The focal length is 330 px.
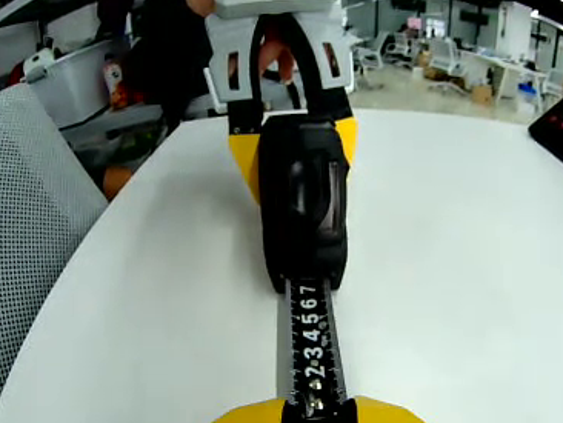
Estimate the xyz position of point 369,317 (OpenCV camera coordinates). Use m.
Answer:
(0.048, 0.059, 0.168)

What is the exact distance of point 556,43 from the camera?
11.360 feet

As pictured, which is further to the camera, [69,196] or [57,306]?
[69,196]

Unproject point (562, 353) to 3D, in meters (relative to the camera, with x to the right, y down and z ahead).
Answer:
(0.155, 0.077, 0.118)

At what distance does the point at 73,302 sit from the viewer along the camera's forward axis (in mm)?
189

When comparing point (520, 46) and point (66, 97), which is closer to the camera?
point (66, 97)

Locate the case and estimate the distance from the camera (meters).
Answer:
(302, 206), 0.165 meters

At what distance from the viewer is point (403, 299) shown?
17.7cm

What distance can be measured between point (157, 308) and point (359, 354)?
12.1 centimetres

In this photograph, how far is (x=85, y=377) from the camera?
0.14m

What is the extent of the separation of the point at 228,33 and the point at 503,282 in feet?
0.81

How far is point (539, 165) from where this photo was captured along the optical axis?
336 mm

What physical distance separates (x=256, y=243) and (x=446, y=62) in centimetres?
493.2

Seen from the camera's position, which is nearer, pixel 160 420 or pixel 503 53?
pixel 160 420

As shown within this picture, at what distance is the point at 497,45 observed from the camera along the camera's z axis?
4147 mm

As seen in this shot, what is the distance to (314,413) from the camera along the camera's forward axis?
0.11 meters

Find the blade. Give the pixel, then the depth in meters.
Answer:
(311,351), 0.131 meters

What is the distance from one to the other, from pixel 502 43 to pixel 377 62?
230.8cm

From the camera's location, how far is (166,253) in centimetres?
23.2
